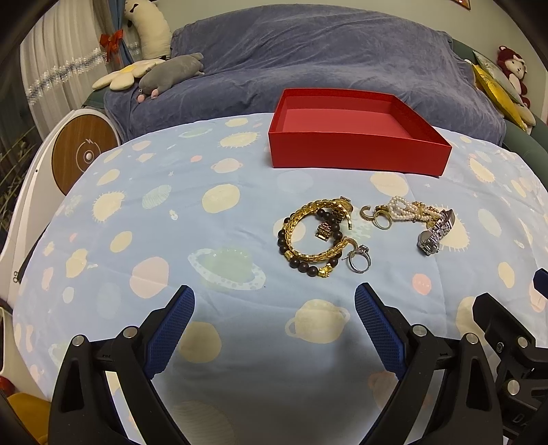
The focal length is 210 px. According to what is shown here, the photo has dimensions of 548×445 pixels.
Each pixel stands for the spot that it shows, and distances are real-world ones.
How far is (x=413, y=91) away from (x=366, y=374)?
1029 millimetres

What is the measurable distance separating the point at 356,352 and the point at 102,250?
288 millimetres

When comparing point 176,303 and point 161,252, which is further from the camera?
point 161,252

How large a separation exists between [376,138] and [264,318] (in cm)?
21.7

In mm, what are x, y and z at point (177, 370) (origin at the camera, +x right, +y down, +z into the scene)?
(-71, 101, 116)

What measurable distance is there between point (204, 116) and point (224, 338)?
0.943 meters

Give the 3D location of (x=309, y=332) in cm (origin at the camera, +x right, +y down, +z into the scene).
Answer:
(2.3, 7.0, 13.2)

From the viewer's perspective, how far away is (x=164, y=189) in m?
0.258

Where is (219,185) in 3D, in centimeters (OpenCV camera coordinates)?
(-6.7, -5.4, 24.7)

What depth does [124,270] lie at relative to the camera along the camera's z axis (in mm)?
178

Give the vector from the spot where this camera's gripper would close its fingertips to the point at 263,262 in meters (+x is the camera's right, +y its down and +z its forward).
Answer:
(-0.009, -0.008, 0.042)

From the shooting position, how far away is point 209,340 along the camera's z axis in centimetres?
13.2

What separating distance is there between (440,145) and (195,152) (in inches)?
14.20

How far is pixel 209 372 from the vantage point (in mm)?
117

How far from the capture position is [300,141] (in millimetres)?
226

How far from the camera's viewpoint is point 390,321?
2.92 inches

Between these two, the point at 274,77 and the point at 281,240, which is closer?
the point at 281,240

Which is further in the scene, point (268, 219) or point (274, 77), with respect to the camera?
point (274, 77)

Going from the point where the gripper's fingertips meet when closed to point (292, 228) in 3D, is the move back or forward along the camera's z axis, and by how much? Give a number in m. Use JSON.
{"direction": "forward", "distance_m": 0.060}

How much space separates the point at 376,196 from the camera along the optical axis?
0.211m

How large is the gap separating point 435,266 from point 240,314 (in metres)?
0.171

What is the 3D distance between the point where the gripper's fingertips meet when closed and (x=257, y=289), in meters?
0.032

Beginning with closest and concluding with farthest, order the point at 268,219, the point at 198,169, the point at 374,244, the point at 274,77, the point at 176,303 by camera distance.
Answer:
the point at 176,303 → the point at 374,244 → the point at 268,219 → the point at 198,169 → the point at 274,77

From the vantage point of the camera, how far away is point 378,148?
0.216 metres

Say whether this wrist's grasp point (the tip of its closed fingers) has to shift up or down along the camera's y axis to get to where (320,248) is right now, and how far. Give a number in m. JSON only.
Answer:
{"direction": "up", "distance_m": 0.019}

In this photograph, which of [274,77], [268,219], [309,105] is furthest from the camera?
[274,77]

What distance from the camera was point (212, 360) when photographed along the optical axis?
0.403 feet
